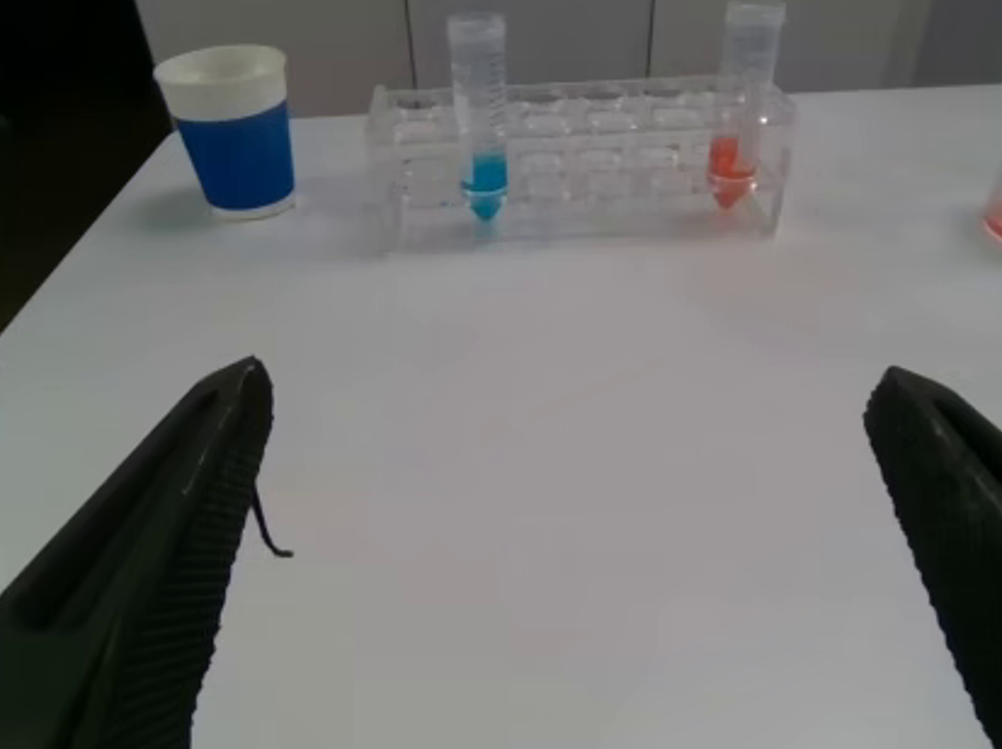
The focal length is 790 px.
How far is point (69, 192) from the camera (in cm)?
244.5
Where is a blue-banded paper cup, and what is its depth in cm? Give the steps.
Pixel: (221, 81)
Edges: (219, 47), (231, 216)
Apparent span = √((231 - 219)² + (216 - 47)²) = 169 px
True span ≈ 10.3 cm
Distance from the camera = focal length × true span / apparent span = 790 × 10.3 / 169 = 48.1 cm
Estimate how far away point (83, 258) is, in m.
0.479
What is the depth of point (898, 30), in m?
1.052
